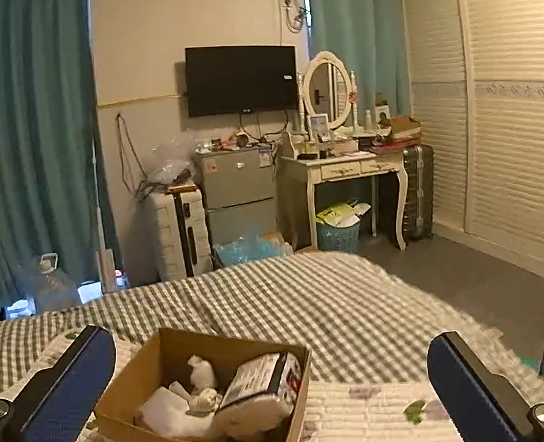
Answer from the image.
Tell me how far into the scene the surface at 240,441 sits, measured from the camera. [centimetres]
39 centimetres

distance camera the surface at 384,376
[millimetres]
522 millimetres

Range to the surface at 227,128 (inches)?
91 inches

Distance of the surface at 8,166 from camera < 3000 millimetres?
yes

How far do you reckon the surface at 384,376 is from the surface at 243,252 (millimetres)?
1320 millimetres

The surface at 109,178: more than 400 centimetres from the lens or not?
no

